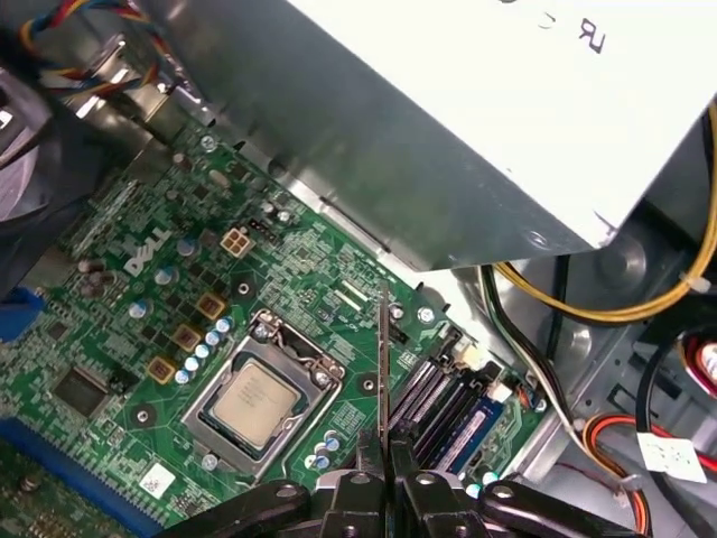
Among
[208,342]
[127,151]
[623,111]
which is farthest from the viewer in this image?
[208,342]

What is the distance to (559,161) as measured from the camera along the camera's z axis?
0.250ft

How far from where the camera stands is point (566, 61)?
0.076m

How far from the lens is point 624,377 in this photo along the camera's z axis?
230mm

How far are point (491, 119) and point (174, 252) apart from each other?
0.573 feet

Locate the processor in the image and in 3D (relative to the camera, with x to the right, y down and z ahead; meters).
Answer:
(254, 402), at (-0.047, 0.059, 0.204)

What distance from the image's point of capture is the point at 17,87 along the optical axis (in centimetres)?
12.6

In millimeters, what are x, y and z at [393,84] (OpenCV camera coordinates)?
(6, -32, 75)

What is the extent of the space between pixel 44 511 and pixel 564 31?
0.754 ft

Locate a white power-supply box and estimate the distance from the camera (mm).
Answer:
(504, 90), 76 mm

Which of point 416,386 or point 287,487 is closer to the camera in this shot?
point 287,487

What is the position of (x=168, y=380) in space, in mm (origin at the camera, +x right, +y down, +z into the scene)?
(-87, 49, 205)

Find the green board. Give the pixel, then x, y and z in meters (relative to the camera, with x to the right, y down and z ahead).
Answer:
[134, 336], at (-0.105, 0.029, 0.208)

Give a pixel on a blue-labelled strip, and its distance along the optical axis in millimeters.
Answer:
(468, 432), 204 millimeters

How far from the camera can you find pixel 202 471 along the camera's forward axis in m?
0.209

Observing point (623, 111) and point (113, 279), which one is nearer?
point (623, 111)

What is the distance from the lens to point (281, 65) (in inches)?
4.06

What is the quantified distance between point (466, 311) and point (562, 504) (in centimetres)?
14.1

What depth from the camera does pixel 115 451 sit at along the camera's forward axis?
20.6cm

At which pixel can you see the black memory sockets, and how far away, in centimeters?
(420, 398), 21.2 centimeters

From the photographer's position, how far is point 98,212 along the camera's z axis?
0.208 m

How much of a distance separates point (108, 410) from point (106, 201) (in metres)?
0.099
